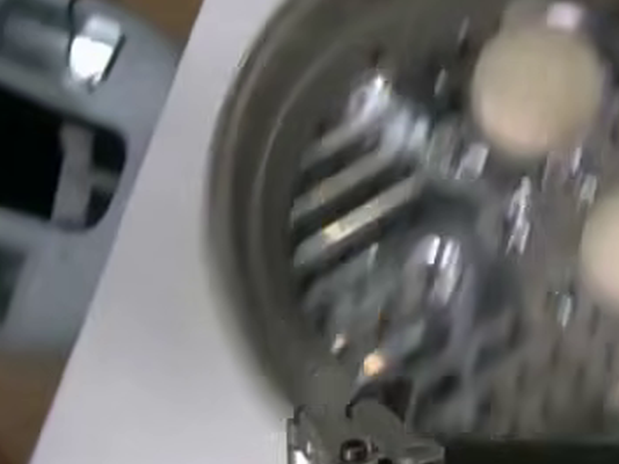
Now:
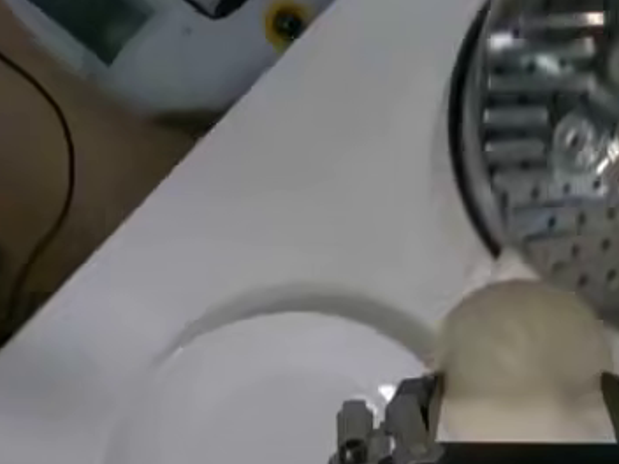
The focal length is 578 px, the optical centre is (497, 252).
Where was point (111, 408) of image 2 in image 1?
out of view
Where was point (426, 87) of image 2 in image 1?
hidden
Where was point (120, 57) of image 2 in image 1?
[12, 308]
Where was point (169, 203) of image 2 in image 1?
out of view
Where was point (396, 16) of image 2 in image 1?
[204, 188]
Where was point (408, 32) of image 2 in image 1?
hidden
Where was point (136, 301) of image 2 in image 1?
out of view
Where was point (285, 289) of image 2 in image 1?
out of view
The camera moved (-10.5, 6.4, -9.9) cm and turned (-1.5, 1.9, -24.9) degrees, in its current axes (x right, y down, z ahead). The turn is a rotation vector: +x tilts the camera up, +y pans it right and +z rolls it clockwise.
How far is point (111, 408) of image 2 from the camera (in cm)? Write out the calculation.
In image 1: out of view, so can't triangulate
Estimated depth ≈ 48.7 cm
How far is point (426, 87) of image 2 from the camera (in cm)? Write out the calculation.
In image 1: hidden, so can't triangulate
Estimated depth ≈ 54.9 cm
